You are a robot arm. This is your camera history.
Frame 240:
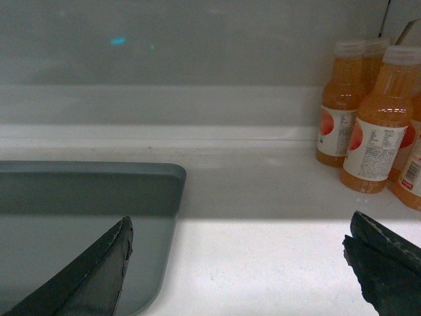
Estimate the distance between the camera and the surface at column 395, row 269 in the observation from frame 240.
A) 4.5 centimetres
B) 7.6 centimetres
B)
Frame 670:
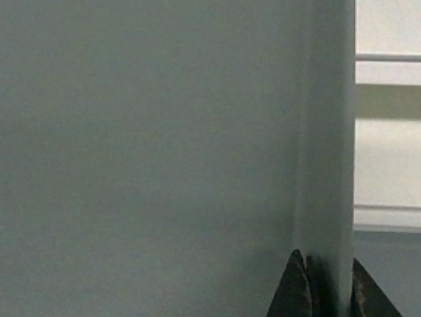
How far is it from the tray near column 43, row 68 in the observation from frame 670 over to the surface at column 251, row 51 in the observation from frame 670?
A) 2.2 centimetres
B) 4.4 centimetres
B)
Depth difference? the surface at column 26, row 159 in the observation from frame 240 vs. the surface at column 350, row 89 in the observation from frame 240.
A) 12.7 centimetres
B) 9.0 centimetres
B)
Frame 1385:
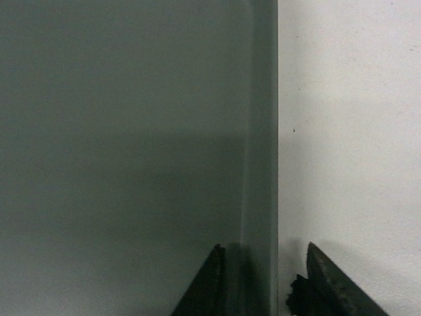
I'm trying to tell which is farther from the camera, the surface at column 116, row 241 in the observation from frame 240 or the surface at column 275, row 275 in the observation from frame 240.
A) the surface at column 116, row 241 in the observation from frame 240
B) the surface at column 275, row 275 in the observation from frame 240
B)
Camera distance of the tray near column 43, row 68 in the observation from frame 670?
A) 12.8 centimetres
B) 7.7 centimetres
A)
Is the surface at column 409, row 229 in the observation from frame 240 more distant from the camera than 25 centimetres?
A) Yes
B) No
A)
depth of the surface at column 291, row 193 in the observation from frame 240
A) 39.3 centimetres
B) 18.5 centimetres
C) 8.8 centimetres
A)
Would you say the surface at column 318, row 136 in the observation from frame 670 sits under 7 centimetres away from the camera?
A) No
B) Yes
A)
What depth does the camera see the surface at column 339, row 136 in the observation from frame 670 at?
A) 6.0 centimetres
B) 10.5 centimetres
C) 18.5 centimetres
B)
